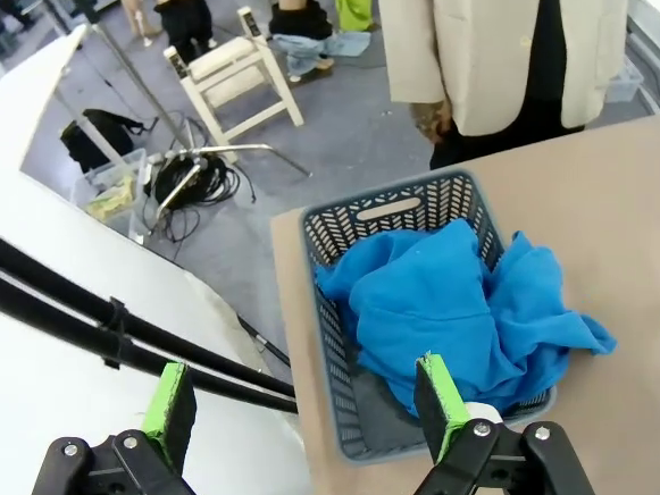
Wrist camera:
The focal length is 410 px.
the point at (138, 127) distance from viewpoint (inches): 85.7
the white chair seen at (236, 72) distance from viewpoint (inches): 69.0
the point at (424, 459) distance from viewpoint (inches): 17.6
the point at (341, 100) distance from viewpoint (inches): 76.9
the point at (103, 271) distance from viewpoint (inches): 40.4
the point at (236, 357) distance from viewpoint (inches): 56.2
